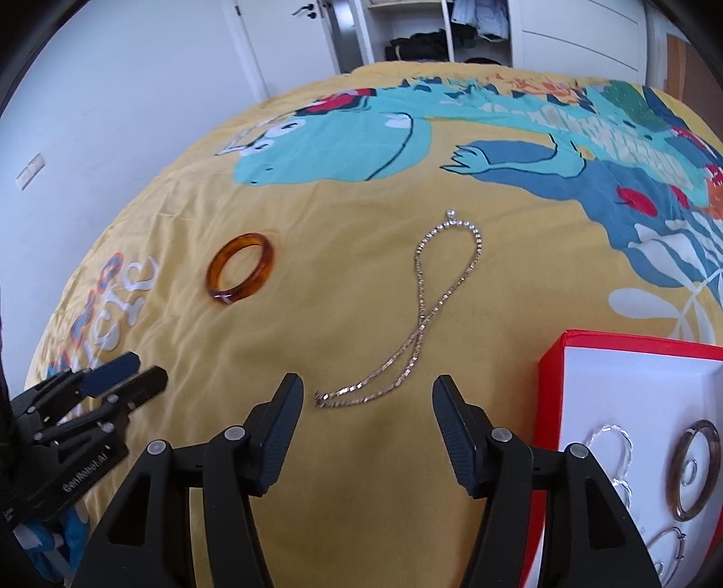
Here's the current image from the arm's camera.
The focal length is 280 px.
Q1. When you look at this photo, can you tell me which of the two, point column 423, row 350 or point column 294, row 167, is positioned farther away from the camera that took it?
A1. point column 294, row 167

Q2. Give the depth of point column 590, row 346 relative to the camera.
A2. about 110 mm

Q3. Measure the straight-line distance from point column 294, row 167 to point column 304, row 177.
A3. about 45 mm

